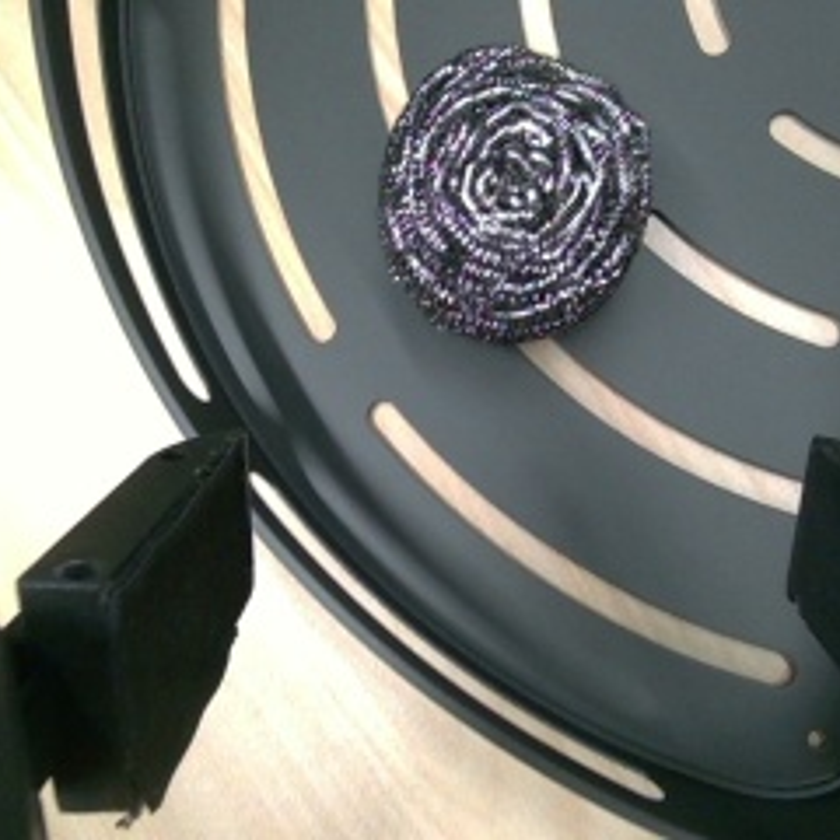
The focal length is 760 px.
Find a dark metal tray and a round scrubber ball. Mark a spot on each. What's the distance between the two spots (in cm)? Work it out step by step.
Dark metal tray: pixel (831, 71), depth ≈ 18.5 cm
Round scrubber ball: pixel (512, 194), depth ≈ 15.5 cm
Gap across the image ≈ 9.0 cm
Depth gap = 18.5 - 15.5 = 3.0 cm
Straight-line distance = sqrt(gap across the image^2 + depth gap^2) = sqrt(9.0^2 + 3.0^2) = 9.5 cm
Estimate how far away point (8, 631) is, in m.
0.066
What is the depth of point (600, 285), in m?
0.157
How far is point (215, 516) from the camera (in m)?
0.085
